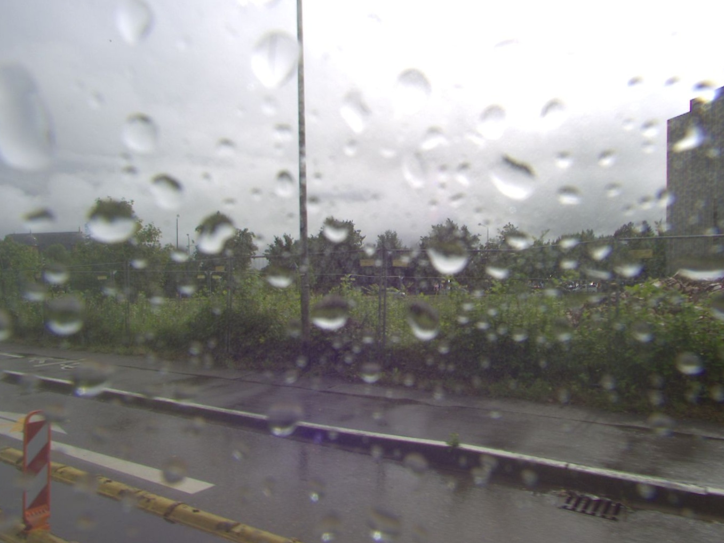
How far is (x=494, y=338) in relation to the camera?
753cm

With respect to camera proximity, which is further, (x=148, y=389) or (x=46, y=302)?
(x=46, y=302)

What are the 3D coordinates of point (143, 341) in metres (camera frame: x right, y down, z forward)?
(-4.99, 1.54, 12.02)

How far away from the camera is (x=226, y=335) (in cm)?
1058

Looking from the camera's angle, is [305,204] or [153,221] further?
[153,221]

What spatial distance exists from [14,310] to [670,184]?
77.3m

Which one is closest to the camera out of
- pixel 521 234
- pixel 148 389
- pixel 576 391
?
pixel 576 391

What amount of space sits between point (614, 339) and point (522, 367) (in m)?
1.26

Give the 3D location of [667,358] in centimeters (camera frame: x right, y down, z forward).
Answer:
(373, 102, 628)

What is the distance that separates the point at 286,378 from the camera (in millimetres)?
8429

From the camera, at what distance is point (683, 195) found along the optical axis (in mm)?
69266

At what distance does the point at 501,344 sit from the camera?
741 cm

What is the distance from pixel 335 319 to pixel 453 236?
195ft

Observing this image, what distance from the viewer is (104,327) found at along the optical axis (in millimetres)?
12934

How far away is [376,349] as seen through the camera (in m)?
8.58

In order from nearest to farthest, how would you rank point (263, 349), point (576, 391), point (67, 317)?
point (576, 391) < point (263, 349) < point (67, 317)

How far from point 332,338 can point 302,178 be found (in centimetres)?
266

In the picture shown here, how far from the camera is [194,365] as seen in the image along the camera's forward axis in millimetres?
9851

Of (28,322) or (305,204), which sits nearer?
(305,204)

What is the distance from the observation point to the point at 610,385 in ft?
20.7

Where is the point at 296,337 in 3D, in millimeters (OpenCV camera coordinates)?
(-1171, 1140, 9340)

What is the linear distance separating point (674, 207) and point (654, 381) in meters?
75.5

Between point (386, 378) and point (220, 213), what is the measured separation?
5917cm
